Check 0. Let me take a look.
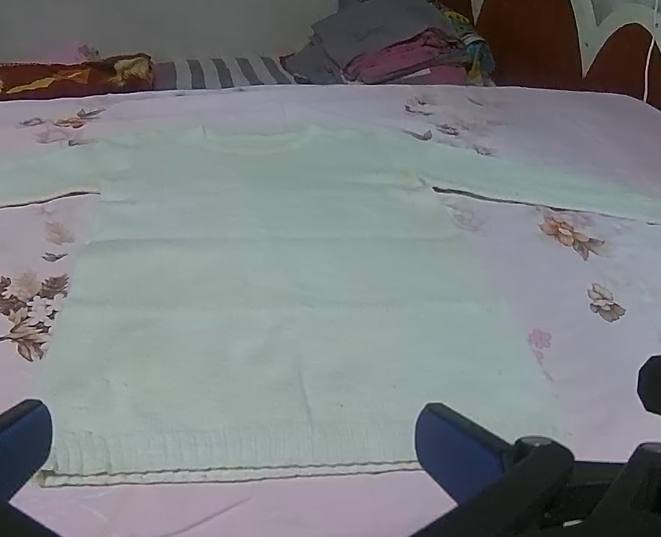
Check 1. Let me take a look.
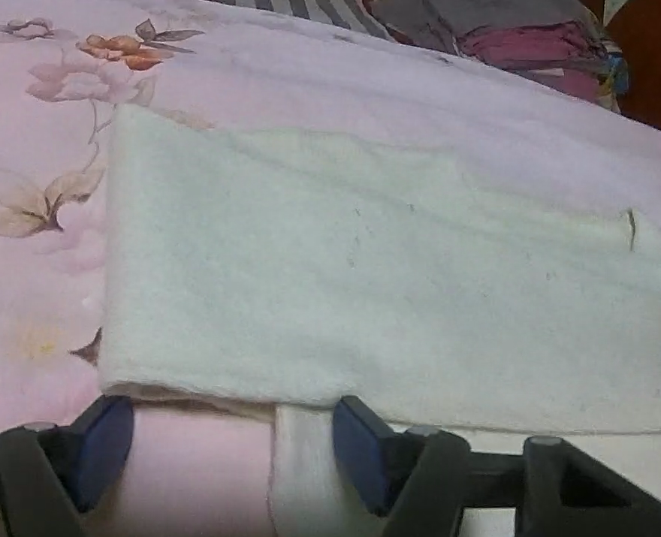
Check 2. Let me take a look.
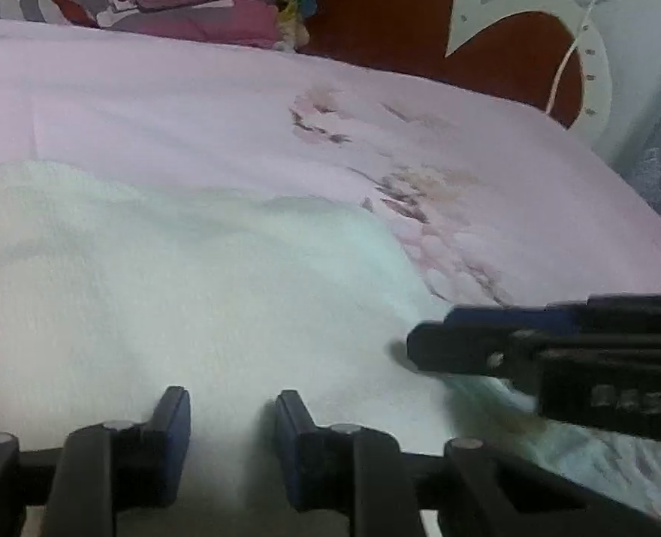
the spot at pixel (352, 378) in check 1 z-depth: 0.18 m
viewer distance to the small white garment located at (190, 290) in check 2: 0.18 m
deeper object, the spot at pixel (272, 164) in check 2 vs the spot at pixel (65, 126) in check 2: the spot at pixel (272, 164) in check 2
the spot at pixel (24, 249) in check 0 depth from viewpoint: 0.47 m
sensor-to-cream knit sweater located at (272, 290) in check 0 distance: 0.46 m
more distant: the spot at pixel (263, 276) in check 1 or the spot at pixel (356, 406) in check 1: the spot at pixel (263, 276) in check 1
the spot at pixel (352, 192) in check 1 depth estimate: 0.26 m
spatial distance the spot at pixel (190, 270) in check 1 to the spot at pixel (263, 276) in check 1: 0.03 m
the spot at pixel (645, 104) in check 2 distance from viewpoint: 0.91 m
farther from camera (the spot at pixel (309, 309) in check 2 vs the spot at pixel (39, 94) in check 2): the spot at pixel (39, 94) in check 2
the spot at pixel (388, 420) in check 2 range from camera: 0.19 m
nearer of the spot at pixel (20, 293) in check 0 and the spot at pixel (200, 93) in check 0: the spot at pixel (20, 293) in check 0
